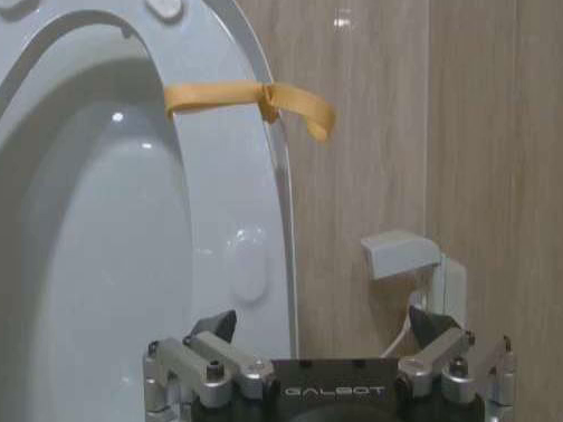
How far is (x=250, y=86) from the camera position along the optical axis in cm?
32.6

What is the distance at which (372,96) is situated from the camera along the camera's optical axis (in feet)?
1.831

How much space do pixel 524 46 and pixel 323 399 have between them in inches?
16.61

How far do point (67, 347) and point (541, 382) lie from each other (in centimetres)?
49.3

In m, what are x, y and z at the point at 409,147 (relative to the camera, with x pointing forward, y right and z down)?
(0.556, 0.204, -0.076)

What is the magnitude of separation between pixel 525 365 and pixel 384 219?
234mm

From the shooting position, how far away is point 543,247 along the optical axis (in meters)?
0.362

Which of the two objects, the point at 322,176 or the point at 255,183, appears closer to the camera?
the point at 255,183

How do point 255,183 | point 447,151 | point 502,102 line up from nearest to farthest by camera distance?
point 255,183 → point 502,102 → point 447,151

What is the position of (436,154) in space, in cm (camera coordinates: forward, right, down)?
(55.8, 24.9, -6.8)

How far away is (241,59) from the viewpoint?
335 millimetres

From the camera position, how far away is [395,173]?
55.2 centimetres

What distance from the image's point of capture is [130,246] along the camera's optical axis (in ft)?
1.247

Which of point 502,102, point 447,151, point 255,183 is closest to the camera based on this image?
point 255,183

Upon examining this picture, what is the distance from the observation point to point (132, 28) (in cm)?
33.8

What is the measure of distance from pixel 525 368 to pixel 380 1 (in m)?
0.447

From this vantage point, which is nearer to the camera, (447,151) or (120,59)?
(120,59)

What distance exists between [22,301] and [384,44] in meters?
0.530

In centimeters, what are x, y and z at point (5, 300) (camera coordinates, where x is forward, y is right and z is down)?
(34.4, -25.0, 6.1)

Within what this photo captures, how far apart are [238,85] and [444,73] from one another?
0.395 m

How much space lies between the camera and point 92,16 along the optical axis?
34.5 cm

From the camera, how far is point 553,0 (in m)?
0.344

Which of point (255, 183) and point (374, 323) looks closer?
point (255, 183)
